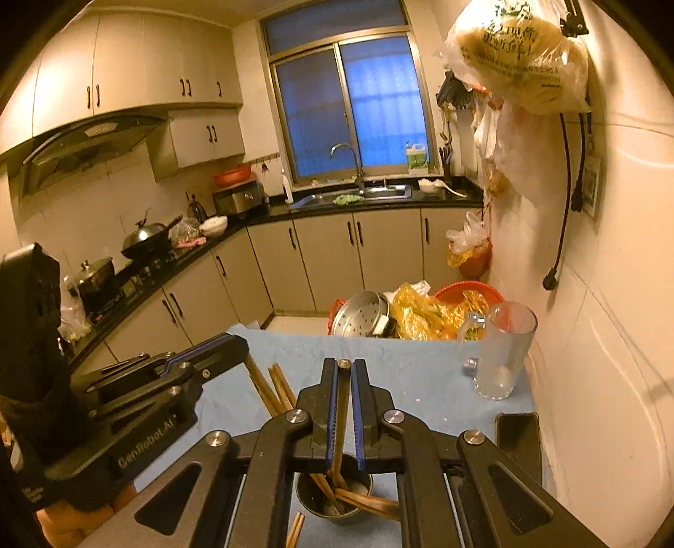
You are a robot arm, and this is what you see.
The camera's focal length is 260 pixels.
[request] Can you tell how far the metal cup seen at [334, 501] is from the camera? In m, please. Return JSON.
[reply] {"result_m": 0.230}
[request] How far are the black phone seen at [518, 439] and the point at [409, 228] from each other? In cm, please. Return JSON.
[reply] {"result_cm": 119.1}
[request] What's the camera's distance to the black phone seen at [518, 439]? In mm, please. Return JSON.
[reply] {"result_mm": 279}
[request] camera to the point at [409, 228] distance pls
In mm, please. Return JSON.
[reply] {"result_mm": 1315}
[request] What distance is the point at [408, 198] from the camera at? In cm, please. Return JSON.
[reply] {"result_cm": 128.6}
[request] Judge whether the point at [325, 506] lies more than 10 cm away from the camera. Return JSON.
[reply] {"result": true}
